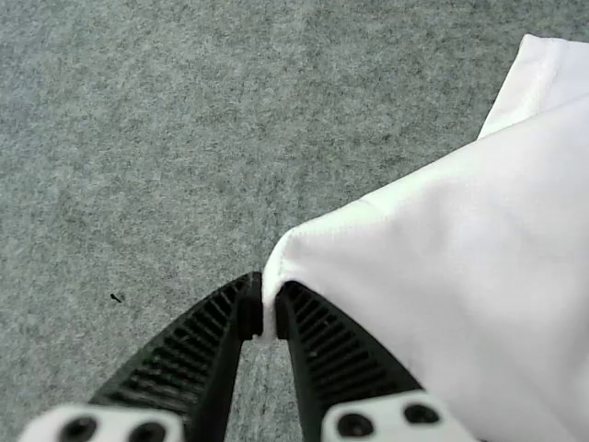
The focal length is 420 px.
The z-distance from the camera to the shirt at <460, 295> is 16 centimetres.
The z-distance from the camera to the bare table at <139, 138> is 26 centimetres.
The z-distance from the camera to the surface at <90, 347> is 23 centimetres.
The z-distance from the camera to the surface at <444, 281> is 16 centimetres.
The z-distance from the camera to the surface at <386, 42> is 22 centimetres.
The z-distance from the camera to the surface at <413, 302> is 16 centimetres.
